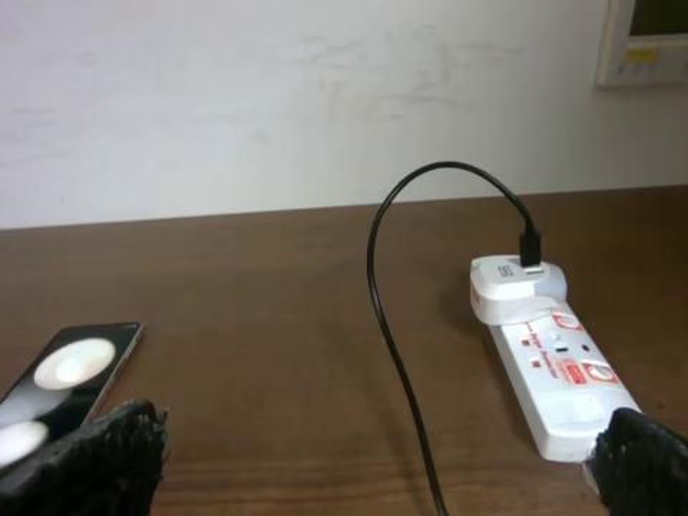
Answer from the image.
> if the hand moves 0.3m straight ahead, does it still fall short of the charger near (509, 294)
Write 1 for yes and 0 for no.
0
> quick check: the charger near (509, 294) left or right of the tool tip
right
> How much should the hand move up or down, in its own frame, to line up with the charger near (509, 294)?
down 0.097m
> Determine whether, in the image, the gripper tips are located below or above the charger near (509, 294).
below
